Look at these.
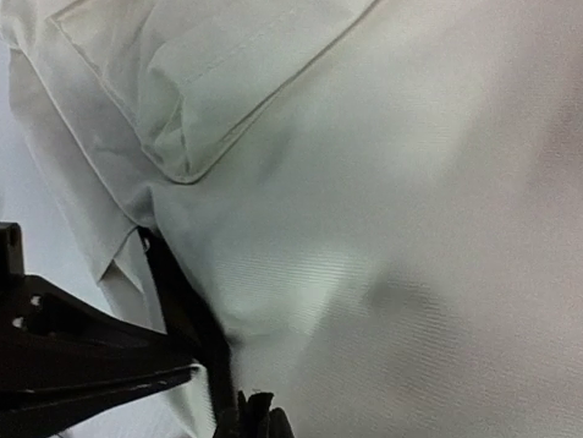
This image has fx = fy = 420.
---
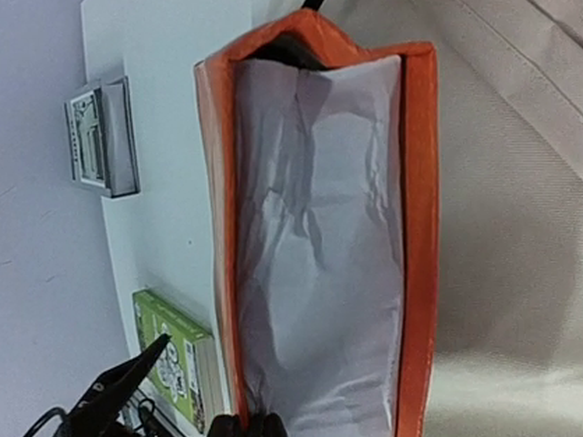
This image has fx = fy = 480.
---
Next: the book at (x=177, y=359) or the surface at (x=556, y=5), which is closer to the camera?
the surface at (x=556, y=5)

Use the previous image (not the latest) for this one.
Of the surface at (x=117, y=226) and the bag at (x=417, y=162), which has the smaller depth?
the bag at (x=417, y=162)

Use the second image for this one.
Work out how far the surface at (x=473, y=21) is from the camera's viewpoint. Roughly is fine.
18 centimetres

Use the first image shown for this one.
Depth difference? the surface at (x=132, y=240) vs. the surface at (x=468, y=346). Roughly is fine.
5 centimetres

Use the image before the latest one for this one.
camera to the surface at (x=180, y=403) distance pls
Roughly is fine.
16 centimetres

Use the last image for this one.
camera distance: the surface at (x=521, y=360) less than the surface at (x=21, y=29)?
yes

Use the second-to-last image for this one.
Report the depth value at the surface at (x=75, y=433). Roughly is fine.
26 centimetres

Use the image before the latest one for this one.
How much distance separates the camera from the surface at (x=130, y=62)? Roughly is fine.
18 centimetres

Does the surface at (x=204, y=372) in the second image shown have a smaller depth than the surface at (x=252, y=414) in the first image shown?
no

